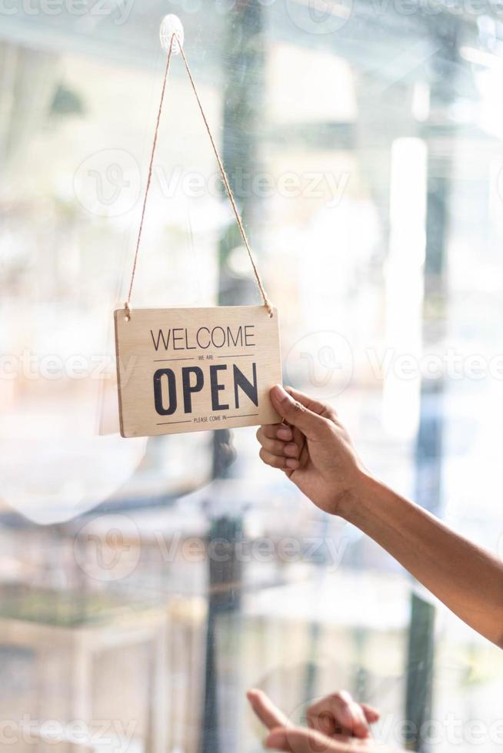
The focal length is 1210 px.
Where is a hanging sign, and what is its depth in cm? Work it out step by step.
Position in the image: (194, 340)
Edges: (176, 18), (198, 429)
Apparent size = √((198 − 176)² + (429 − 18)²) = 412 px
True size ≈ 49.0 cm
Distance from the camera = focal length × true size / apparent size = 1210 × 49.0 / 412 = 143.9 cm
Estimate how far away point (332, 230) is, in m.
1.915
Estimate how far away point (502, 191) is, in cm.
210.3
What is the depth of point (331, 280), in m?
1.927
